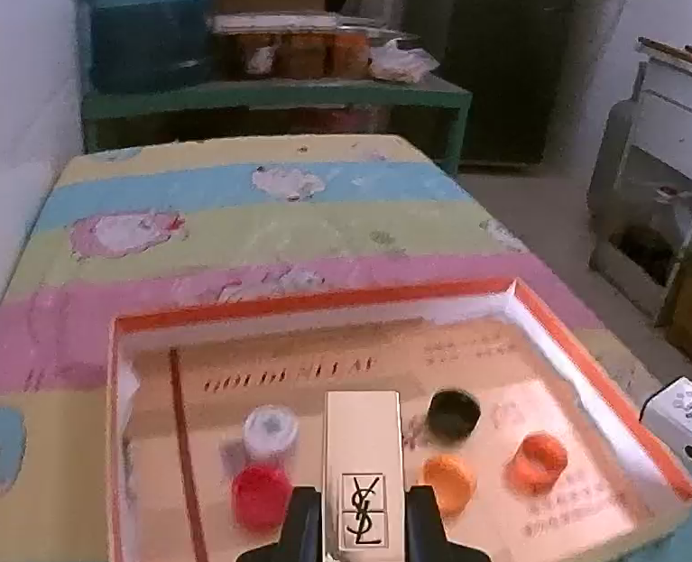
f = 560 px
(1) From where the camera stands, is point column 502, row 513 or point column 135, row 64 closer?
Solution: point column 502, row 513
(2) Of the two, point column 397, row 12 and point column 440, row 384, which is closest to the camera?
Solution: point column 440, row 384
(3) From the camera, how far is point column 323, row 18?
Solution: 1089 mm
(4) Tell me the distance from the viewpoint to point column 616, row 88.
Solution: 2049 mm
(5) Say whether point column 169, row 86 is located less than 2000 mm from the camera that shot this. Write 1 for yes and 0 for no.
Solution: 1
